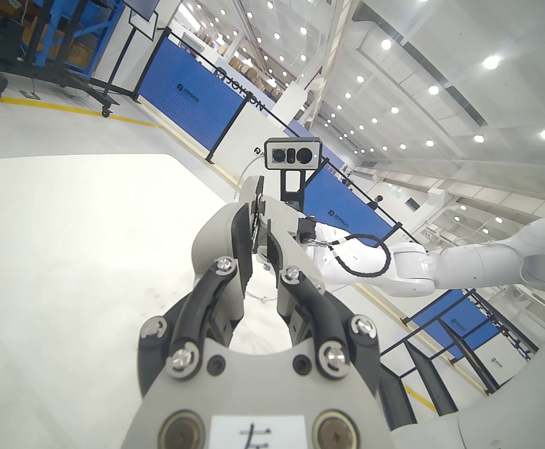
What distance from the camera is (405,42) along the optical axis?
3287 mm

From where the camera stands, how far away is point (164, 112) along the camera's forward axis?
3.126 m

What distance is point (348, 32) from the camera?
3.859 meters

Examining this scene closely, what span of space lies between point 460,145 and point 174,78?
6.229m

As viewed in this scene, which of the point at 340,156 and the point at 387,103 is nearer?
the point at 387,103

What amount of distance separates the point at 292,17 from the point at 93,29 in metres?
4.435

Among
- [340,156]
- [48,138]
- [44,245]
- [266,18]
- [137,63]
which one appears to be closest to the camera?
[44,245]

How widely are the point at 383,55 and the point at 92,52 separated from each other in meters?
4.936

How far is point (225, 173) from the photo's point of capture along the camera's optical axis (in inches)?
129.63

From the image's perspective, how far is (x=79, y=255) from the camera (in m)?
0.260

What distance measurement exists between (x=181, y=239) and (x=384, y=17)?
4945 mm

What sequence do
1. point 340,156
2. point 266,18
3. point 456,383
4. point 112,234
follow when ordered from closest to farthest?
point 112,234, point 456,383, point 266,18, point 340,156

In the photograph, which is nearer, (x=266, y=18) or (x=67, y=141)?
(x=67, y=141)

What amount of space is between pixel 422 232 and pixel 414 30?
476.6cm

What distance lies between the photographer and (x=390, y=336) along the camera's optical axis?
9.645ft

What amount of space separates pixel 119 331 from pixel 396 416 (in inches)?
86.79

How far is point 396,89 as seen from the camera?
14.422ft

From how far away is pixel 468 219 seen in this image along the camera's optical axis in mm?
5251

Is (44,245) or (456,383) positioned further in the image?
(456,383)

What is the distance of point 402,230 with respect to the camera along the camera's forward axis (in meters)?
3.275

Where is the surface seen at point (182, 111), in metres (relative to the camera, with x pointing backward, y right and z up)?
(-3.080, -1.287, 1.761)

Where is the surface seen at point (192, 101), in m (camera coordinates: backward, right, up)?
(-3.011, -1.099, 1.878)

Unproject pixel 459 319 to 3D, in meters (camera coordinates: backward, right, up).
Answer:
(-3.442, 3.525, -1.707)
